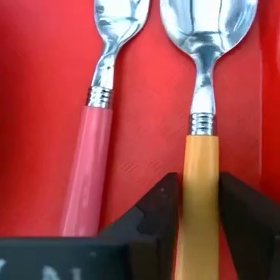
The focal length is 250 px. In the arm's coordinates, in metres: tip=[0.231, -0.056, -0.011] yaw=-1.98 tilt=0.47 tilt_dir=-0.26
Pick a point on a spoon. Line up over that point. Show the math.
Spoon: pixel (201, 117)
Where the gripper would land: (198, 186)
Gap right in the picture: about 0.002 m
Gap up in the picture: about 0.028 m
Picture right, in the arm's axes = (cos(yaw), sin(yaw)) = (cos(-1.98), sin(-1.98)) = (-0.398, -0.917)
Picture up, in the arm's axes = (-sin(yaw), cos(yaw)) = (0.917, -0.398)
Move = gap right * picture right + gap up * picture up = 0.002 * (-0.398, -0.917) + 0.028 * (0.917, -0.398) = (0.025, -0.013) m
New position = tip + move = (0.231, -0.056) + (0.025, -0.013) = (0.256, -0.069) m
Distance to move = sqrt(0.025^2 + (-0.013)^2) = 0.028 m
Lined up already (within 0.02 m)? 0.028 >= 0.02, so no
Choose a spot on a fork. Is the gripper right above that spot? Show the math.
Fork: pixel (96, 117)
Where the gripper would land: (198, 186)
Gap right in the picture: about -0.041 m
Gap up in the picture: about 0.028 m
Picture right, in the arm's axes = (cos(yaw), sin(yaw)) = (cos(-1.98), sin(-1.98)) = (-0.398, -0.917)
Picture up, in the arm's axes = (-sin(yaw), cos(yaw)) = (0.917, -0.398)
Move = gap right * picture right + gap up * picture up = -0.041 * (-0.398, -0.917) + 0.028 * (0.917, -0.398) = (0.042, 0.026) m
New position = tip + move = (0.231, -0.056) + (0.042, 0.026) = (0.273, -0.030) m
Distance to move = sqrt(0.042^2 + 0.026^2) = 0.049 m
Lined up (within 0.02 m)? 0.049 >= 0.02, so no
